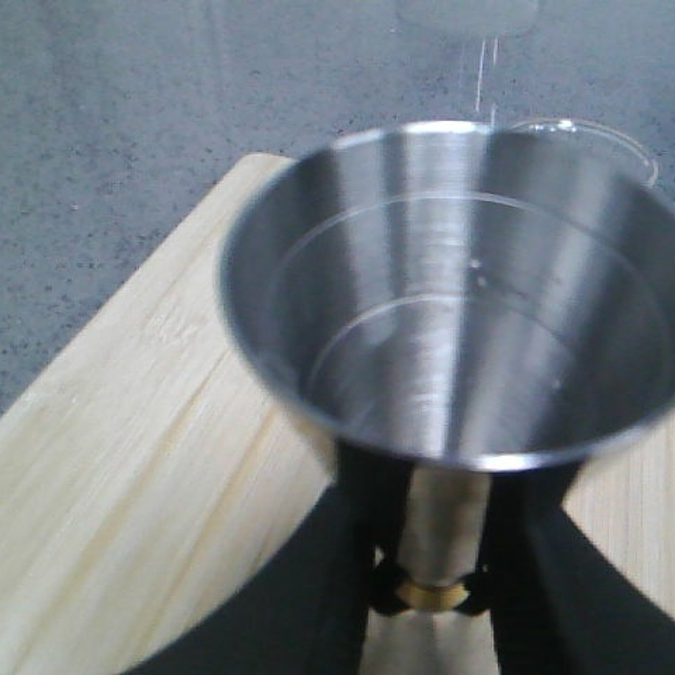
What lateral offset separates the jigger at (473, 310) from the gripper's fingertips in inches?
right: 0.2 inches
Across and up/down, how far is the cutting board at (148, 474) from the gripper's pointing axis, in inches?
left: 3.0 inches and down: 1.4 inches
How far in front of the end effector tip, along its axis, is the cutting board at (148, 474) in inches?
2.5 inches
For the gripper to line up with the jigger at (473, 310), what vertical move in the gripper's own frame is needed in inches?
up: 1.5 inches
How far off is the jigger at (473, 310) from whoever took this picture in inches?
3.7 inches
